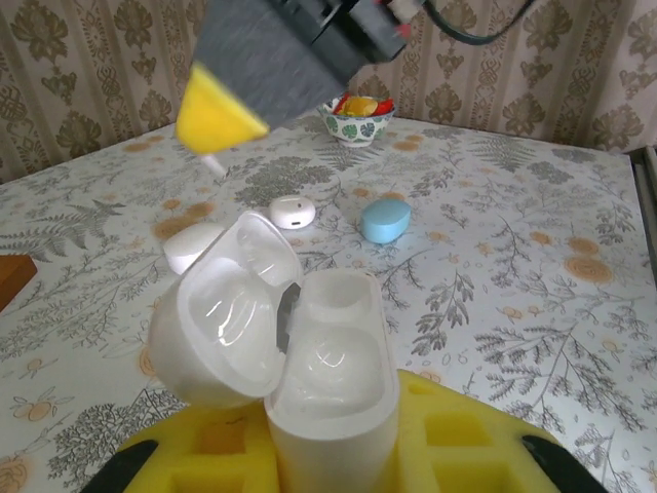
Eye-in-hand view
How far is the open white charging case near (334, 381) from me, looking through this camera?
A: 3.5 inches
B: 1.6 inches
C: 2.4 inches

C

Let me check the distance from the pale blue case near (385, 220) to the open white charging case near (334, 381).
A: 13.0 inches
B: 2.7 inches
C: 1.3 inches
D: 6.0 inches

A

Is the pale blue case near (385, 220) more than 7 inches from where the picture was taken?
A: Yes
B: No

A

Roughly how much farther back than the white pebble case near (293, 213) is the spot at pixel (270, 199)?
A: 1.8 inches
B: 2.5 inches

B

